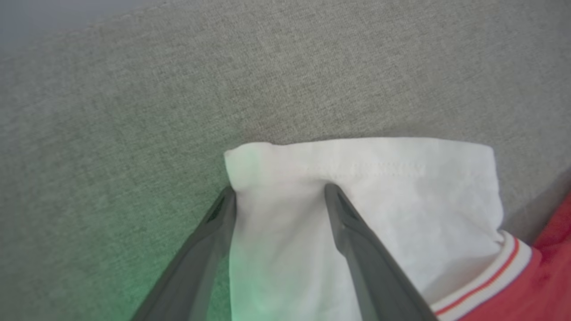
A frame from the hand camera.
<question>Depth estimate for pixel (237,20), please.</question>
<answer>10.0 centimetres</answer>
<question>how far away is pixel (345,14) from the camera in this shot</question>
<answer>11.0 centimetres</answer>
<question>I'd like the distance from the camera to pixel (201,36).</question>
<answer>9.7 centimetres</answer>
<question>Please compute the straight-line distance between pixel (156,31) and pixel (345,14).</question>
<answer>9.1 centimetres</answer>
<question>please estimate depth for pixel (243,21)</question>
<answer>10.0 centimetres</answer>
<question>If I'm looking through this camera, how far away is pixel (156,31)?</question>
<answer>9.3 centimetres</answer>
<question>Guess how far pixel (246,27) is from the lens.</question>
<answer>10.0 centimetres</answer>
